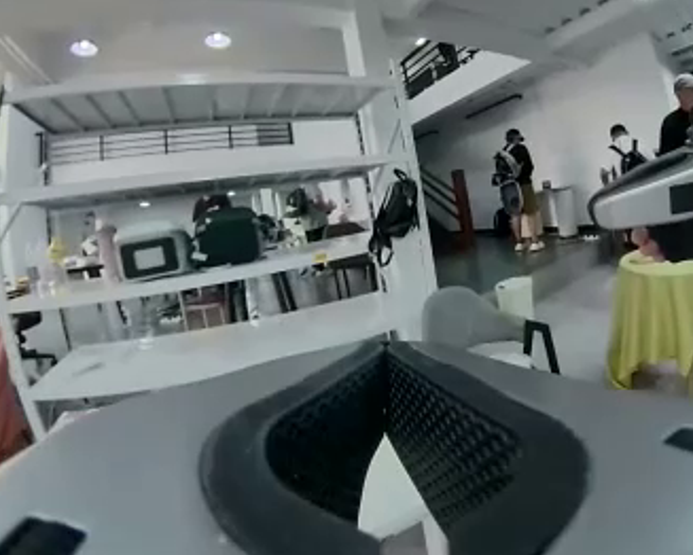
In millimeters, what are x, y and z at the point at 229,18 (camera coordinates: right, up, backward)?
(-848, 1671, -1626)

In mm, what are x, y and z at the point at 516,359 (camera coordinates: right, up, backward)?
(643, -345, -1176)

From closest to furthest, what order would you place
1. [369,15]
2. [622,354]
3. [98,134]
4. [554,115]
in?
[622,354], [98,134], [369,15], [554,115]

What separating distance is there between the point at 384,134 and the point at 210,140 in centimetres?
522.6

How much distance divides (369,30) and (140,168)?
529.6cm

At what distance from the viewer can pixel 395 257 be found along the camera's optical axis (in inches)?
82.83

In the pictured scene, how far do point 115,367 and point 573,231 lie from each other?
201.88 inches

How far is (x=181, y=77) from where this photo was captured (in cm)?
110.7

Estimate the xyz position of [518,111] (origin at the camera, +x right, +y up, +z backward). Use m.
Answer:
(2.678, 2.473, -4.031)

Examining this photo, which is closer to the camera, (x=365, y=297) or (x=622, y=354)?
(x=622, y=354)

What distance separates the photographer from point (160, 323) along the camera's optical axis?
3478 millimetres

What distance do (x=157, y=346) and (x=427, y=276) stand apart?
57.50 inches

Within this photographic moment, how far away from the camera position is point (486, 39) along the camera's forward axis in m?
2.27

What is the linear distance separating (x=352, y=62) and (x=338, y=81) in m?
0.77

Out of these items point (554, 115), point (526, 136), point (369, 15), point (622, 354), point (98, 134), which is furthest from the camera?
point (526, 136)

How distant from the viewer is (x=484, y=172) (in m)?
4.96

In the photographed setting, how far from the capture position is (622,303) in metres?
1.25

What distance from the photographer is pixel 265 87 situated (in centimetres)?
132.4

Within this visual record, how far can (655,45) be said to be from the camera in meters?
2.20

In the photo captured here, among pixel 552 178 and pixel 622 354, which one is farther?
pixel 552 178

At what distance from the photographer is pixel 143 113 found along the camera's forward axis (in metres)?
1.40

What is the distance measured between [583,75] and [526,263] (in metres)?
2.78

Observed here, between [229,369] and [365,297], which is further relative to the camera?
[365,297]
